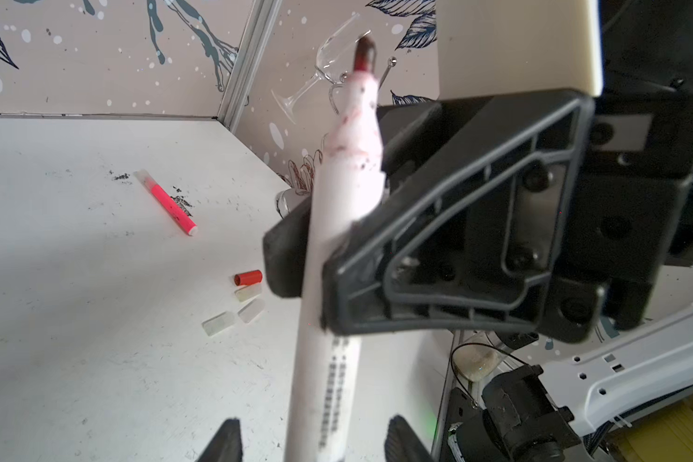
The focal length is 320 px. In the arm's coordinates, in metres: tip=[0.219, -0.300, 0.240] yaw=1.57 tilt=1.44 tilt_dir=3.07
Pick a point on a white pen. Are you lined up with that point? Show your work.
White pen: pixel (343, 208)
Spot straight below the gripper: (309, 432)
Error right in the image ≈ -0.024 m (measured in the arm's xy plane; from this camera angle, the point appears right of the landing spot)
Error up in the image ≈ 0.010 m
Image right, in the arm's axes = (cos(yaw), sin(yaw)) = (cos(1.57), sin(1.57)) = (0.001, 1.000)
Image up, in the arm's axes = (-sin(yaw), cos(yaw)) = (-1.000, 0.001)
Move = error right × image right + error up × image up = -0.024 × (0.001, 1.000) + 0.010 × (-1.000, 0.001) = (-0.010, -0.024) m
New position = tip + move = (0.219, -0.300) + (-0.010, -0.024) = (0.209, -0.324) m
Distance to move = √((-0.010)² + (-0.024)²) = 0.026 m
Lined up (within 0.02 m)? 0.026 ≥ 0.02, so no
